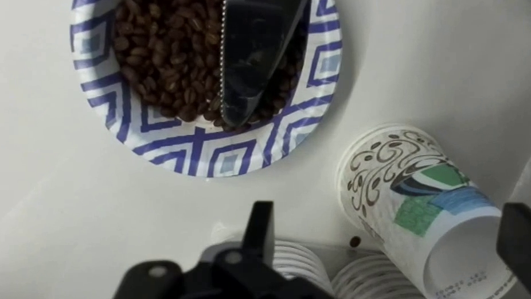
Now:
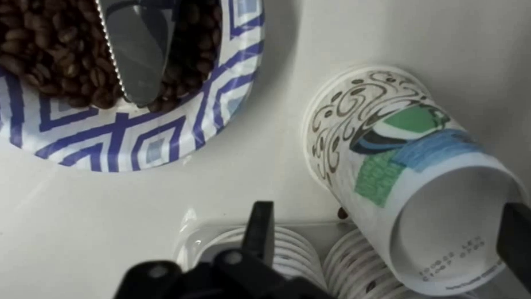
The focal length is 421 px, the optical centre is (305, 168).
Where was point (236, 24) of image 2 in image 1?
[316, 77]
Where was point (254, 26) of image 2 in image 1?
[331, 81]
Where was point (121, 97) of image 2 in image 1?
[202, 115]
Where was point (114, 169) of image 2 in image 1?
[192, 173]
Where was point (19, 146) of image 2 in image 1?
[122, 142]
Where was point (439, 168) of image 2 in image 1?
[469, 214]
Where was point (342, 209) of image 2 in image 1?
[356, 238]
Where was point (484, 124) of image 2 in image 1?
[479, 187]
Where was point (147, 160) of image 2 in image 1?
[221, 170]
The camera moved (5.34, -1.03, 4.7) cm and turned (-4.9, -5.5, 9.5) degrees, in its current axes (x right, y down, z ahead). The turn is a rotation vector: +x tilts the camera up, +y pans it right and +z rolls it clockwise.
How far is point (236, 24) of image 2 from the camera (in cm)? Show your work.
In image 1: (316, 77)
Lens distortion: small
Without the rotation = (316, 77) rotated by (4.9, 5.5, -9.5) degrees = (339, 34)
Shift in x = 339 - 236 = 103 px
Pixels from centre = 339 - 305 = 34 px
Depth = (focal length · move right - pixels from centre · move ahead) / shift = (421 · 5.34 - 34 · 4.7) / 103 = (2248.14 - 159.8) / 103 = 2088.34 / 103 = 20.3 cm
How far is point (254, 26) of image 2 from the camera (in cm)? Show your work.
In image 1: (331, 81)
Lens distortion: small
Without the rotation = (331, 81) rotated by (4.9, 5.5, -9.5) degrees = (355, 35)
Shift in x = 355 - 254 = 101 px
Pixels from centre = 355 - 305 = 50 px
Depth = (focal length · move right - pixels from centre · move ahead) / shift = (421 · 5.34 - 50 · 4.7) / 101 = (2248.14 - 235) / 101 = 2013.14 / 101 = 19.9 cm
